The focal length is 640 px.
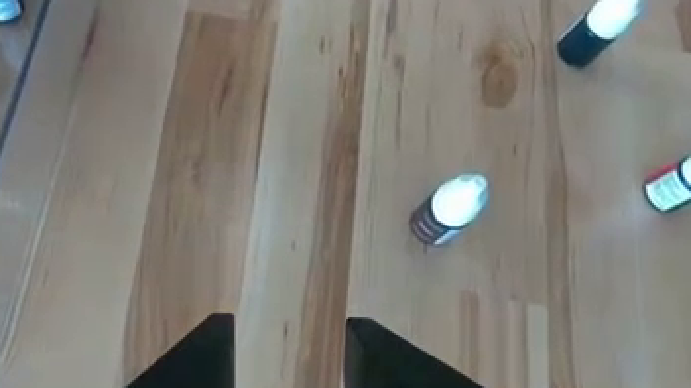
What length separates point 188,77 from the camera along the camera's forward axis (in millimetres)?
289

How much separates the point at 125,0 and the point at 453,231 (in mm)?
184

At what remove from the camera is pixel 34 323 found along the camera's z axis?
0.231 metres

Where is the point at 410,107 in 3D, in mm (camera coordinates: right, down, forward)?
(29, -40, 312)

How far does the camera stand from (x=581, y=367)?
283 mm

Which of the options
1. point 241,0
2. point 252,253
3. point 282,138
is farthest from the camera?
point 241,0

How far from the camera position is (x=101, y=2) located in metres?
0.292

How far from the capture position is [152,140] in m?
0.273

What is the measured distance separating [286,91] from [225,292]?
0.327ft

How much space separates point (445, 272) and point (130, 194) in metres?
0.139

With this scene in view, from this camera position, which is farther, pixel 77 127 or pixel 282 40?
pixel 282 40

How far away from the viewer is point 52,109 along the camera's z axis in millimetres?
266

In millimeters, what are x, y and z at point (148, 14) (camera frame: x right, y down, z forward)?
(-93, -85, 296)

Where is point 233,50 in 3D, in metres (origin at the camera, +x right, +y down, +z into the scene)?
(-0.053, -0.067, 0.300)

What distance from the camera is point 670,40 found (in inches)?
14.43

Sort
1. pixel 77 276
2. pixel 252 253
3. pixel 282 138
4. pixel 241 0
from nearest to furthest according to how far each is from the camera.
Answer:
pixel 77 276 → pixel 252 253 → pixel 282 138 → pixel 241 0

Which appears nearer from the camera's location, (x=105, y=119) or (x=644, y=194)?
(x=105, y=119)

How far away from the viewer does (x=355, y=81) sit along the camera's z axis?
1.016 ft

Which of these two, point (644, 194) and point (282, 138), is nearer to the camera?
point (282, 138)

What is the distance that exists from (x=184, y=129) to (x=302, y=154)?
0.177ft

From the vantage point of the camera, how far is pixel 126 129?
0.272 metres

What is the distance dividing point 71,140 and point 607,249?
24.4cm

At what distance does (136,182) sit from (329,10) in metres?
0.130
